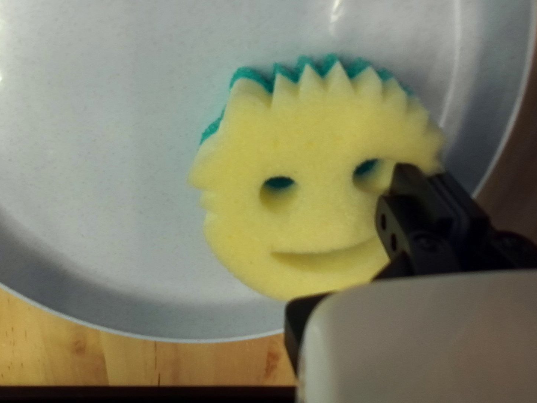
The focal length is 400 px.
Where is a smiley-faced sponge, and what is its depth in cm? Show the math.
Location: (310, 216)
Edges: (244, 283), (370, 65)
Size in the image = sqrt((370 - 244)**2 + (283 - 65)**2) = 252 px
Physical size ~ 10.0 cm
Distance from the camera = focal length * physical size / size in the image = 400 * 10.0 / 252 = 15.9 cm
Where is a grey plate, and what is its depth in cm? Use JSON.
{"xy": [89, 149], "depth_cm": 17.6}
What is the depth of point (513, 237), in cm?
11.3
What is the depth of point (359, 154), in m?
0.145
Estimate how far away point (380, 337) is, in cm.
6.8
